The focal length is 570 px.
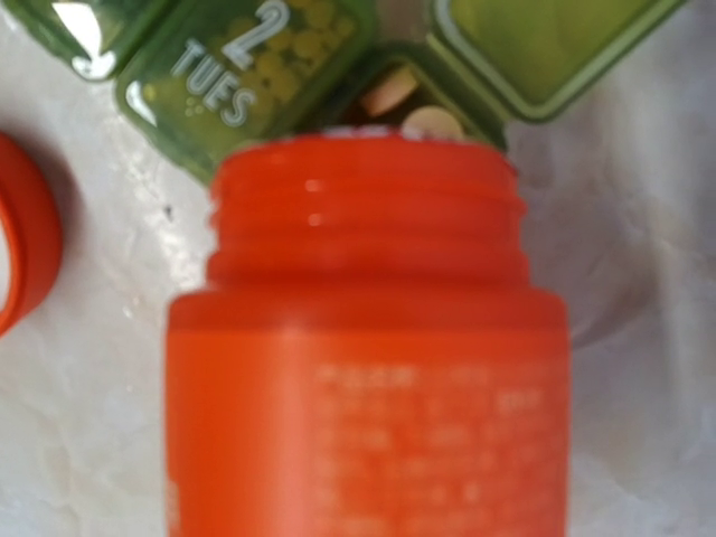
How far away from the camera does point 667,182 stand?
11.2 cm

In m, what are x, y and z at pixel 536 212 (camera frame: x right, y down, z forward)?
(0.039, -0.012, 0.116)

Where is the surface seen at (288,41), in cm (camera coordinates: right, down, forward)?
(-1.0, -3.5, 8.4)

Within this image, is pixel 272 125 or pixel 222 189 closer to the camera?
pixel 222 189

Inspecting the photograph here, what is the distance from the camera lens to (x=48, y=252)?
119mm

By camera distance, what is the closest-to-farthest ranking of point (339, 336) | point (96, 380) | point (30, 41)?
point (339, 336), point (30, 41), point (96, 380)

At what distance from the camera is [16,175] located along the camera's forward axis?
11.0cm

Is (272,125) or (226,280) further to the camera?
(272,125)

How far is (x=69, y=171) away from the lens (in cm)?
11.8

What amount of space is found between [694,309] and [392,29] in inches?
3.65

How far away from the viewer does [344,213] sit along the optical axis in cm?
5.5

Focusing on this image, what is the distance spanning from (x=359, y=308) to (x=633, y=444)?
11.9 cm

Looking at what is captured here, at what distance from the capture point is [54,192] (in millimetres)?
120

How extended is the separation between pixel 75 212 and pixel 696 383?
0.506ft

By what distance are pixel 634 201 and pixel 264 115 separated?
0.08m

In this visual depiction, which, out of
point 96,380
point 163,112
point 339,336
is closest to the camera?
point 339,336

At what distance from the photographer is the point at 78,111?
0.11 m

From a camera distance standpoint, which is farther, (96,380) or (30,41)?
(96,380)

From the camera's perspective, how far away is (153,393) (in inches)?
5.38

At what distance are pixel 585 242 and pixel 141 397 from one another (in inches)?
4.41

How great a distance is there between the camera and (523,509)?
2.08 inches

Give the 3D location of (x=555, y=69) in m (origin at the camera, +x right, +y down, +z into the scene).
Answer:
(0.033, -0.032, 0.087)
